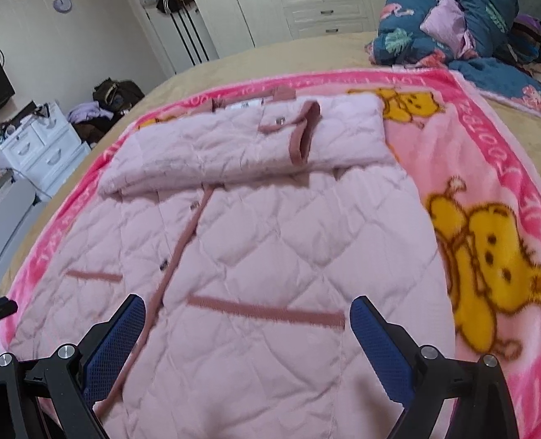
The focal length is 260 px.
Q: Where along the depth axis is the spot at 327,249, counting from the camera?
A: 225 mm or so.
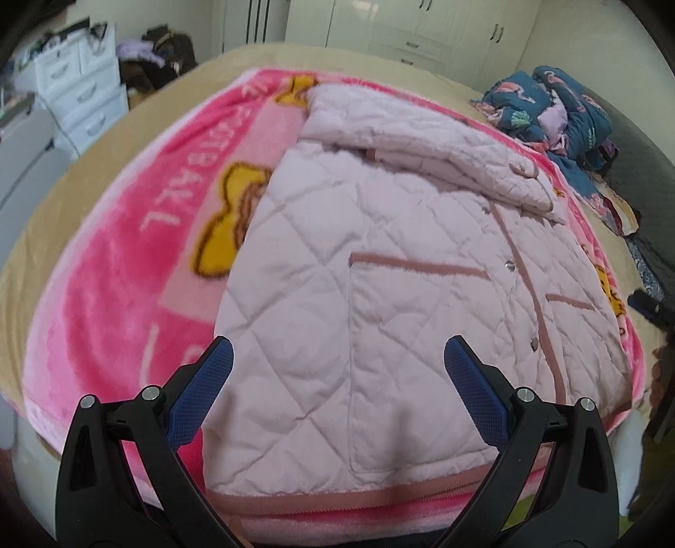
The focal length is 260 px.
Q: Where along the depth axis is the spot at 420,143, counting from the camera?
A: 290 mm or so.
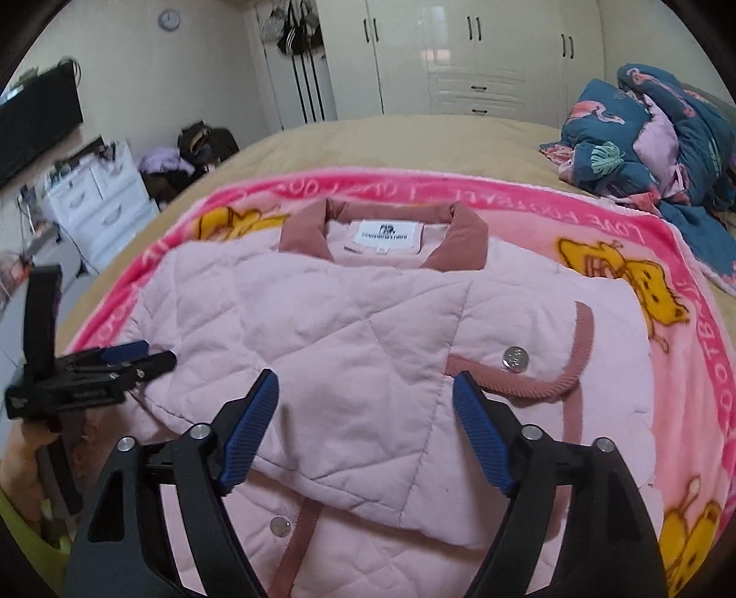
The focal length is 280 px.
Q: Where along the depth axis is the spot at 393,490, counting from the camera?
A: 115 mm or so.
